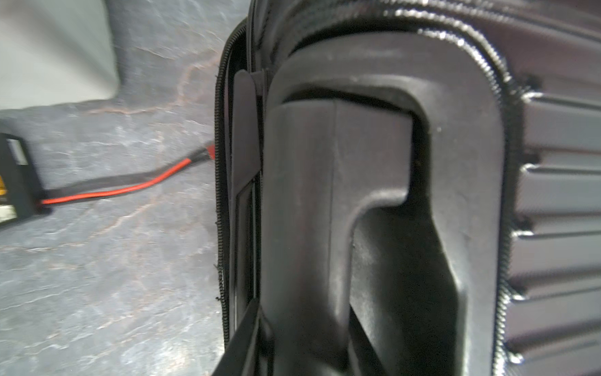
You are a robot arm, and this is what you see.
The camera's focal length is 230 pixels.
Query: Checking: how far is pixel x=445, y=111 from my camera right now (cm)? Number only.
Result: 6
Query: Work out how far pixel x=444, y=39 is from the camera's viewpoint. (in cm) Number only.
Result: 6
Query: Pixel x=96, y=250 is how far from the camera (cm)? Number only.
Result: 21
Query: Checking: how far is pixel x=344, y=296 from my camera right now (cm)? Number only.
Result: 7
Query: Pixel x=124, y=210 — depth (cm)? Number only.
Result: 21
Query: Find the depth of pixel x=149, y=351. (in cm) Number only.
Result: 22
